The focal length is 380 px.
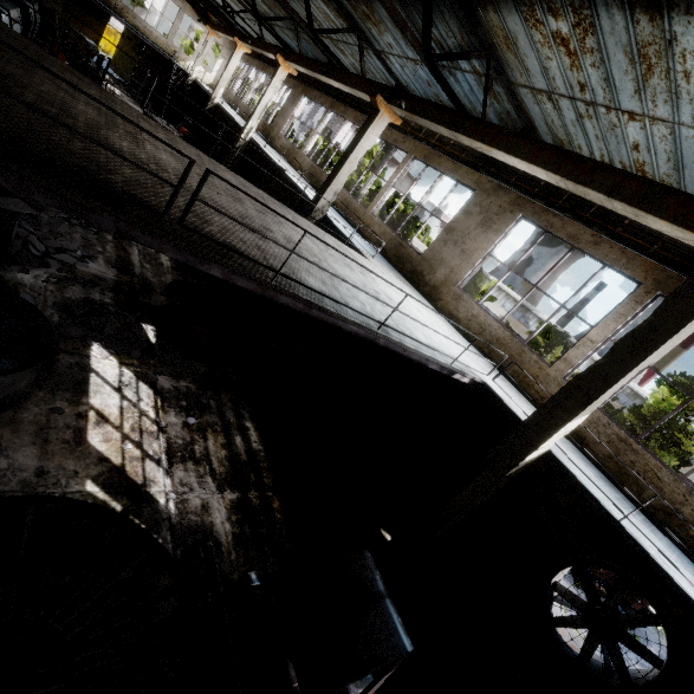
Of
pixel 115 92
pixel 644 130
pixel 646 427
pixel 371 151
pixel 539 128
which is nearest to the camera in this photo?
pixel 644 130

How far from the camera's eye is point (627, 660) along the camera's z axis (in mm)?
12260

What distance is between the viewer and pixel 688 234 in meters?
5.78

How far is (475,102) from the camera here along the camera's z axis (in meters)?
11.9

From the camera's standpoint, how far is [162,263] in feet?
38.5

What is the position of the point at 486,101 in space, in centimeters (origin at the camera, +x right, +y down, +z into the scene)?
(349, -616, 957)

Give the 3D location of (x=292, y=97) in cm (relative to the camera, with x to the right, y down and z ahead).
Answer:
(-341, -1562, 2355)

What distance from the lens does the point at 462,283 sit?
11.7 meters

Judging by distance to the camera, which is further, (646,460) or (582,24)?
(646,460)

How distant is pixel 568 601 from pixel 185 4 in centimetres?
4495

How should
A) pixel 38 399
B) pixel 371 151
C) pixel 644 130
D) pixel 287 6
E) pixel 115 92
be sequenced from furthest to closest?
pixel 371 151 > pixel 115 92 > pixel 287 6 > pixel 644 130 > pixel 38 399

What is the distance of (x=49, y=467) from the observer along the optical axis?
512cm

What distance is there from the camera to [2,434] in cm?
505

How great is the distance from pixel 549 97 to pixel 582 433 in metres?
7.72

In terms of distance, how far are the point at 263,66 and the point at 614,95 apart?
29346mm

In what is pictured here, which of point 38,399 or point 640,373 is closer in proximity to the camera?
point 38,399

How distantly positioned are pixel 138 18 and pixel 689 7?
40.4 m

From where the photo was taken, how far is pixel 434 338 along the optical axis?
7838mm

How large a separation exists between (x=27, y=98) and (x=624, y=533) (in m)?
9.17

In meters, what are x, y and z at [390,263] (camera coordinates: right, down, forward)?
(1.60, -3.09, 13.97)

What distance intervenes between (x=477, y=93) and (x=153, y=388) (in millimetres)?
12016

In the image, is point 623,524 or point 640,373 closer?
point 623,524

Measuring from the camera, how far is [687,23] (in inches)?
204
